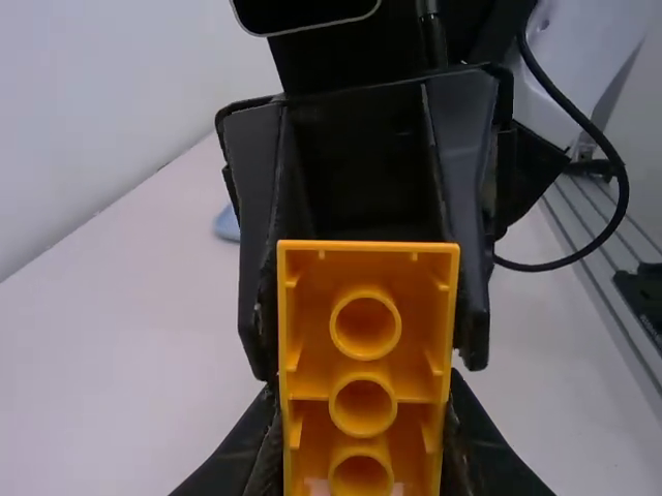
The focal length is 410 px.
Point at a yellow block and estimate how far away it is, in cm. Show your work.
Location: (366, 309)
Edge pixels: (279, 367), (450, 367)
Apparent size = 450 − 279 = 171 px
Physical size ≈ 3.2 cm
Depth = focal length × physical size ÷ apparent size = 410 × 3.2 ÷ 171 = 7.7 cm
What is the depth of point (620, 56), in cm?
20.6
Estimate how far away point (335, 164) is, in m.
0.128
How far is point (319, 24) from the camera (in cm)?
11.7
